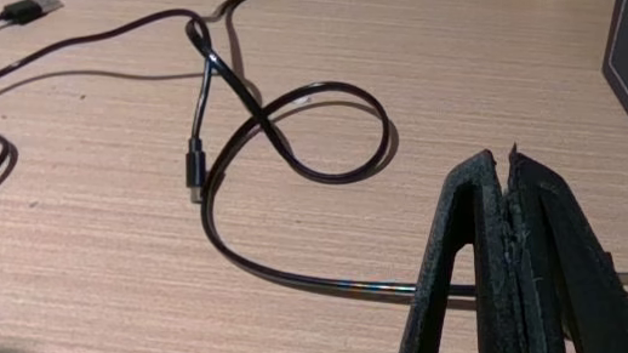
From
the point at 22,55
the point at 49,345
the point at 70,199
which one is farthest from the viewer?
the point at 22,55

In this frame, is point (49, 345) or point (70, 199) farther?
point (70, 199)

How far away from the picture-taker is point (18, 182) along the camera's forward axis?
390 mm

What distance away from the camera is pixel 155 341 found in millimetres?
310

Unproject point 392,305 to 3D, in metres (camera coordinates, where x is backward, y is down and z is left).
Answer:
(-0.313, 0.052, -0.032)

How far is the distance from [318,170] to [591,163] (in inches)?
5.16

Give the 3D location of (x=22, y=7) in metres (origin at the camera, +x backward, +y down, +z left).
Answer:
(-0.500, -0.099, 0.170)

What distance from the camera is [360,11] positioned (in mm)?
484

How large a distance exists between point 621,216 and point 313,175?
0.469 feet

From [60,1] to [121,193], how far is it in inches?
7.68

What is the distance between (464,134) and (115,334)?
0.612ft

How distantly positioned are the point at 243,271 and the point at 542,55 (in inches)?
8.54

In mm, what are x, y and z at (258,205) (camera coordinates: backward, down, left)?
(-363, 13, 24)

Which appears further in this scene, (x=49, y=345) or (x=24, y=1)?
(x=24, y=1)

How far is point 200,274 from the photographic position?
33.4 cm

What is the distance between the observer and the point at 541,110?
1.300 ft

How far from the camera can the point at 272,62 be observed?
1.474 ft

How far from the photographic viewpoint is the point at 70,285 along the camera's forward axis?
33.7cm

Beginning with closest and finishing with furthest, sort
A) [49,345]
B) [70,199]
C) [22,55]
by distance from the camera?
[49,345] → [70,199] → [22,55]

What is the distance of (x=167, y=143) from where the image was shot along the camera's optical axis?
401mm

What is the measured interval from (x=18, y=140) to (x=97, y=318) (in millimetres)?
133

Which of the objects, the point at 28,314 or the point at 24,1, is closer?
the point at 28,314

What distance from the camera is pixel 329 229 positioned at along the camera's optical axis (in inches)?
13.65
